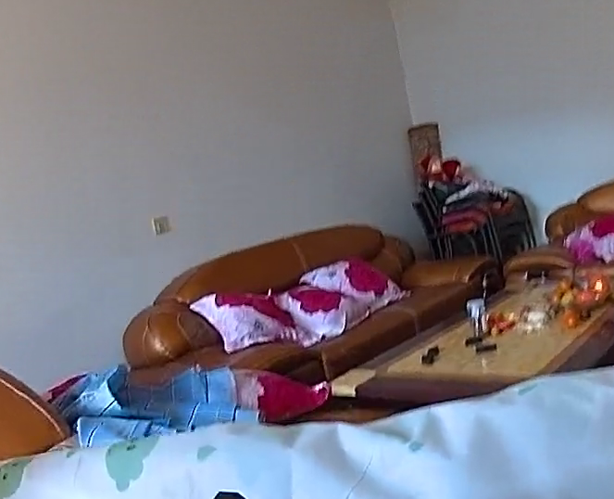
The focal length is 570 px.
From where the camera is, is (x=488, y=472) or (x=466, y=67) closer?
(x=488, y=472)

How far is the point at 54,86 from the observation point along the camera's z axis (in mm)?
2696

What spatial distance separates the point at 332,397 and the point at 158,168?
1.917 metres

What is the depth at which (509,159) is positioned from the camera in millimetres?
4269

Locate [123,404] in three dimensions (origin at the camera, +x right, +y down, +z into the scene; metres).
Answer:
(-0.489, 0.377, 1.391)

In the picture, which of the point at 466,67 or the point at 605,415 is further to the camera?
the point at 466,67

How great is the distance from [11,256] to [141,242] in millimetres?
728

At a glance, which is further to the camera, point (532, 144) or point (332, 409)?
point (532, 144)

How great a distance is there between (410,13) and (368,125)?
48.29 inches

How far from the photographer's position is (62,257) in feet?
8.643

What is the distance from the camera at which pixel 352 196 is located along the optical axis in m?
4.124

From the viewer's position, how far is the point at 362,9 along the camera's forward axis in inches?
178.98

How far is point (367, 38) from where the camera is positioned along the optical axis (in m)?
4.540

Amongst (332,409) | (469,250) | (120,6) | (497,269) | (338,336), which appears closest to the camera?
(332,409)

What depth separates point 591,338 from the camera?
1.544 metres

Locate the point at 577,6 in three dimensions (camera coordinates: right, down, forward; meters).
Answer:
(1.924, -1.952, 3.744)

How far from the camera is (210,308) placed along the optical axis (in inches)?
104.03

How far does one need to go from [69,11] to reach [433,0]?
3.041 meters

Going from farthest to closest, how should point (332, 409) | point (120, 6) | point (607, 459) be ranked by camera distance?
point (120, 6) → point (332, 409) → point (607, 459)

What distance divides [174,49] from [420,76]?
7.523 ft

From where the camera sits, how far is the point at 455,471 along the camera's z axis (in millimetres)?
278

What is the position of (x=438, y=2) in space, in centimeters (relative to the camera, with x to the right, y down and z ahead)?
(100.7, -215.7, 449.5)

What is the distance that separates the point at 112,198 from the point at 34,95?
706 millimetres
